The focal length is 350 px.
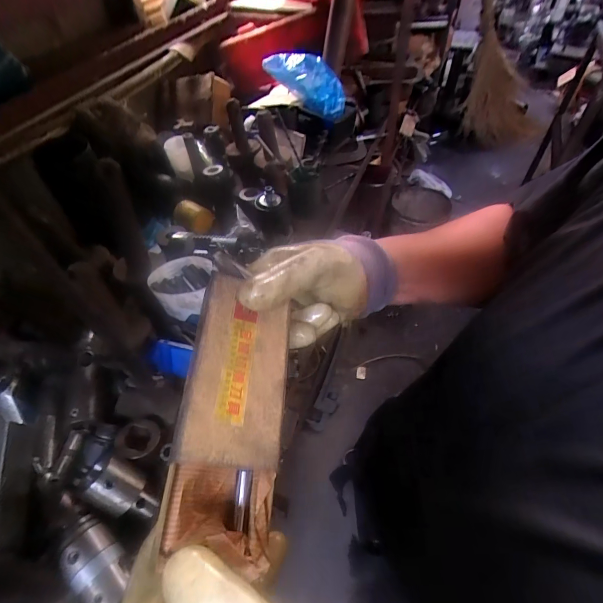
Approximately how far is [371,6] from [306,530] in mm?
1591

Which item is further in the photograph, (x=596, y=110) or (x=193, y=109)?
(x=596, y=110)

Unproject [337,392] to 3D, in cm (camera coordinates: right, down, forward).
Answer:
(15.7, 39.7, 153.5)

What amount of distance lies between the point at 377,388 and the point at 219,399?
57.24 inches

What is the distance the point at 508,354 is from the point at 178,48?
1088 mm

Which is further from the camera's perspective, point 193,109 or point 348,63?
point 348,63

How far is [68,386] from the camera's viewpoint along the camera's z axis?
570 millimetres

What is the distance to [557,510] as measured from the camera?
183 millimetres

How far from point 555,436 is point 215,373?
0.201m

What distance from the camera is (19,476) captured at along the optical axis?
0.472 metres

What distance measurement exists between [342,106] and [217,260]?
0.913 meters

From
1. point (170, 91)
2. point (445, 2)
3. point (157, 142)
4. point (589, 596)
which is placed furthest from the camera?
point (445, 2)

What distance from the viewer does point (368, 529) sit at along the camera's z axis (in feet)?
1.350

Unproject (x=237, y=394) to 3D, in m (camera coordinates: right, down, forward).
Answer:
(-0.040, 0.058, 0.217)

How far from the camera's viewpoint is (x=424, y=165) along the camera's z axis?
2633mm

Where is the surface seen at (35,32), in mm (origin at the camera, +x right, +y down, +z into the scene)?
(-653, -660, 861)

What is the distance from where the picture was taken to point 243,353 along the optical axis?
9.08 inches

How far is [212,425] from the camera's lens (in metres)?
0.203

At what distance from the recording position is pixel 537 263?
0.848 ft

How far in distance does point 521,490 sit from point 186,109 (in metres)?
1.213

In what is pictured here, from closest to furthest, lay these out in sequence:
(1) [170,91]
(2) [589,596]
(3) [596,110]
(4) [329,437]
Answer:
(2) [589,596], (1) [170,91], (4) [329,437], (3) [596,110]

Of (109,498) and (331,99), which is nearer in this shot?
(109,498)

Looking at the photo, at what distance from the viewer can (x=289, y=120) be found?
1018 millimetres
